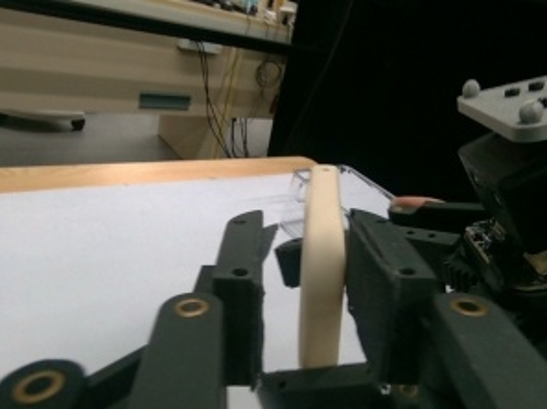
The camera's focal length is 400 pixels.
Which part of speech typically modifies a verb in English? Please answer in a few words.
An adverb

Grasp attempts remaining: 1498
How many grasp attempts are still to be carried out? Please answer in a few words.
1498 grasp attempts

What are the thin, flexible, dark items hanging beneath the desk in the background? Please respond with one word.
Cables

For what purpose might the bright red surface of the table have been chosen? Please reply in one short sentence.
The surface of the table is white, not bright red.

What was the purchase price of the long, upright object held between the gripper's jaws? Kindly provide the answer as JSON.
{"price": null, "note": "The price cannot be determined from the photo."}

